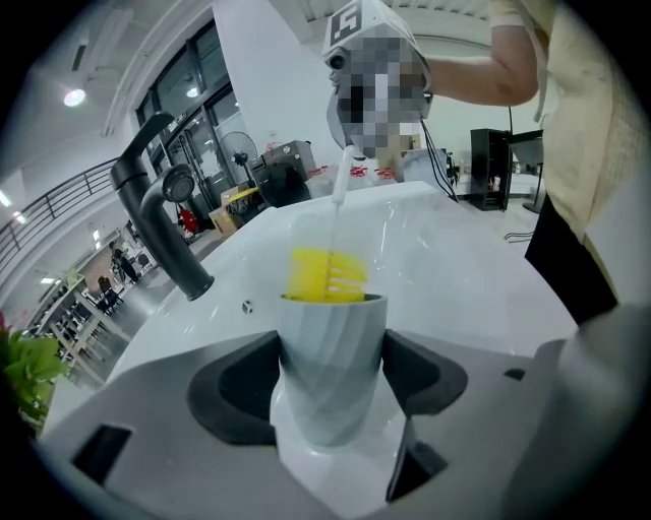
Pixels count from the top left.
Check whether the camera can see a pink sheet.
No
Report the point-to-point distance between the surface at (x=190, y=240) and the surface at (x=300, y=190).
3.56 m
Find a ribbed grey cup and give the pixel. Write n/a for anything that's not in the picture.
(x=331, y=361)
